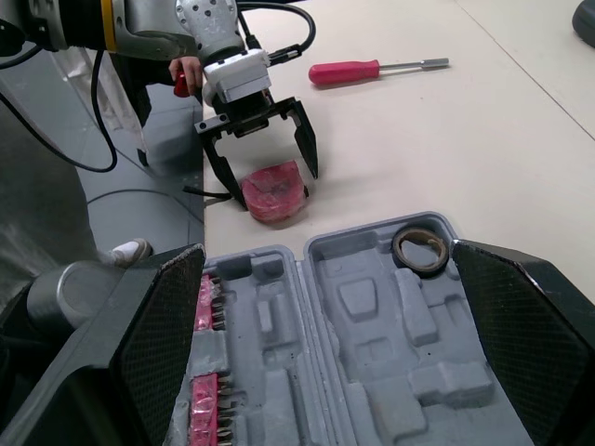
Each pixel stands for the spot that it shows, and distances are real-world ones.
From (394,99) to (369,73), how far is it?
50mm

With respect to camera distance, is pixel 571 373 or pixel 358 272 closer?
pixel 571 373

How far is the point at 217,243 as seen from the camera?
331 mm

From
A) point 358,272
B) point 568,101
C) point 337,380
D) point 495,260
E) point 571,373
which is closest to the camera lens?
point 571,373

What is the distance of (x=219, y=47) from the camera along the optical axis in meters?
0.29

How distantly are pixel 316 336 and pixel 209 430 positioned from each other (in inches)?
3.46

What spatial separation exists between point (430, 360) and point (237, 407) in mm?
132

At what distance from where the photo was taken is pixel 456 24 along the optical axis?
20.09 inches

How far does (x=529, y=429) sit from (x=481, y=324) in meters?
0.02

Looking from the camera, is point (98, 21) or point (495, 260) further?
point (98, 21)

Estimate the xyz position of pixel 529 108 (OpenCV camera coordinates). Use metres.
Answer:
(0.251, -0.124, 0.393)

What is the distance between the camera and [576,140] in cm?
35.7

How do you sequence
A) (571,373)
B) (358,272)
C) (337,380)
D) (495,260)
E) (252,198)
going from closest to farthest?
(571,373) → (495,260) → (337,380) → (358,272) → (252,198)

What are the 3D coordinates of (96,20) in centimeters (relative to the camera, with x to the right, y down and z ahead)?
(-16.8, -16.7, 30.0)

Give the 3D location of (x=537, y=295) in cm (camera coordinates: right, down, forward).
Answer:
(4.4, 1.3, 6.6)

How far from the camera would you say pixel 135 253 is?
45.84 inches

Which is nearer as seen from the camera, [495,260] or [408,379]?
[495,260]

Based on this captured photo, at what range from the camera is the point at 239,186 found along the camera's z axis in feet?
1.22

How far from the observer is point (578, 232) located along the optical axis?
29.4 centimetres

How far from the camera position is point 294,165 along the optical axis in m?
0.35

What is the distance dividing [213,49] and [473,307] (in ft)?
0.92

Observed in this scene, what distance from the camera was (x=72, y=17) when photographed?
0.30 metres

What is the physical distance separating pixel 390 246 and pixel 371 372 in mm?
101
